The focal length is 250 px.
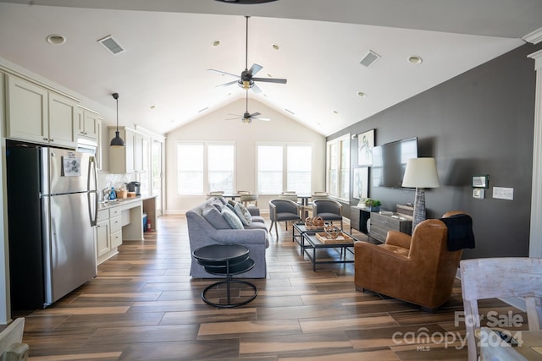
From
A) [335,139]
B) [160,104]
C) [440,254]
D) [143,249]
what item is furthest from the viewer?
[335,139]

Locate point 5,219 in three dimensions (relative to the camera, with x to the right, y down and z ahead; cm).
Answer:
(-247, 36, 236)

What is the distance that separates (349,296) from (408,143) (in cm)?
262

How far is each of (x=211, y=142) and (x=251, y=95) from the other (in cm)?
206

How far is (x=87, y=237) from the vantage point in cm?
314

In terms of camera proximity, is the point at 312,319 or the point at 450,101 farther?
the point at 450,101

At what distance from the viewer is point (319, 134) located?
29.0ft

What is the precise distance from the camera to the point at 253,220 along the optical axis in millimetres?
4887

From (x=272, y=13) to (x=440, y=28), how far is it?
150 cm

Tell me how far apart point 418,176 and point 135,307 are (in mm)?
3652

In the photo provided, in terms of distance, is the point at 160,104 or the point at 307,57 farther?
the point at 160,104

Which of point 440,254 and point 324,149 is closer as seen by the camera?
point 440,254

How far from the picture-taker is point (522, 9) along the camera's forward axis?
1979mm

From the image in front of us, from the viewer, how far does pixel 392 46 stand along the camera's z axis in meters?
3.27

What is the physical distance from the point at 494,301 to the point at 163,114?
707 cm

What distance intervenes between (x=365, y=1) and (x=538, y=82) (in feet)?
6.26

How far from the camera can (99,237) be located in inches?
151

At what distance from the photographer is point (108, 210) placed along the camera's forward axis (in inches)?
161

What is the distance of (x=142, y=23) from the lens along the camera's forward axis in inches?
123

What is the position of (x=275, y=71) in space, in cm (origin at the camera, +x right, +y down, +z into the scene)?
(10, -241, 559)

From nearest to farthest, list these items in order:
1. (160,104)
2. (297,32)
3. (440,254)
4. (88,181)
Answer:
(440,254)
(88,181)
(297,32)
(160,104)

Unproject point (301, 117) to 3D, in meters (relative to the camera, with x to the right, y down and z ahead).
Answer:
(0.96, -1.99, 8.05)

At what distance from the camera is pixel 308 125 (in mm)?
8508
